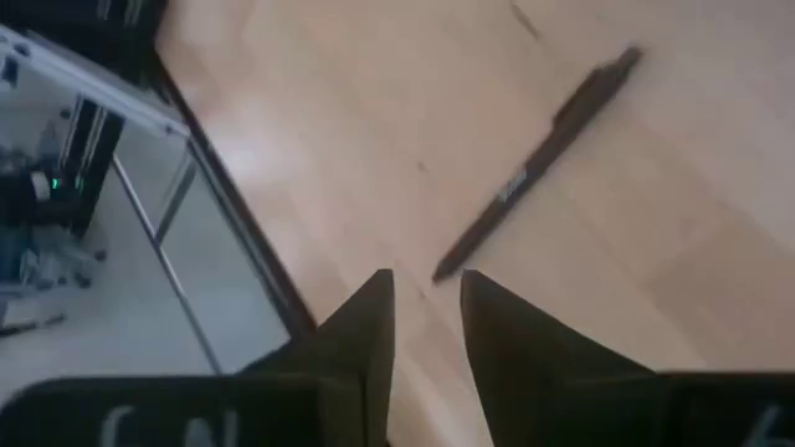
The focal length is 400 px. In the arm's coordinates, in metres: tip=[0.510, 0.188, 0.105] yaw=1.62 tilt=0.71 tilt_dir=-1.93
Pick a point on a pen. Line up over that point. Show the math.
Pen: pixel (537, 162)
Where the gripper would land: (555, 244)
Gap right in the picture ≈ -0.008 m
Gap up in the picture ≈ 0.039 m
Picture right, in the arm's axes = (cos(yaw), sin(yaw)) = (cos(1.62), sin(1.62)) = (-0.049, 0.999)
Picture up, in the arm's axes = (-sin(yaw), cos(yaw)) = (-0.999, -0.049)
Move = gap right · picture right + gap up · picture up = -0.008 · (-0.049, 0.999) + 0.039 · (-0.999, -0.049) = (-0.039, -0.010) m
Goal = tip + move = (0.510, 0.188) + (-0.039, -0.010) = (0.471, 0.178) m
Length of the move = √((-0.039)² + (-0.010)²) = 0.040 m
Lined up before the move (within 0.02 m)? 0.040 ≥ 0.02, so no
